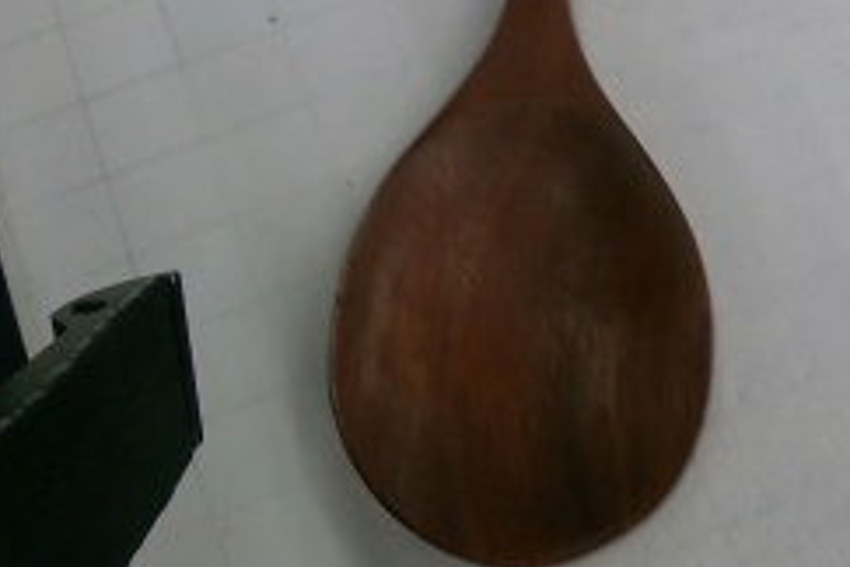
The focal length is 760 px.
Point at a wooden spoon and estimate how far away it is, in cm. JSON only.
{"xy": [526, 323], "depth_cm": 14.9}
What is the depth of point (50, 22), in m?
0.176
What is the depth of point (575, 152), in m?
0.153
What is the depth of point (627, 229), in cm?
15.0
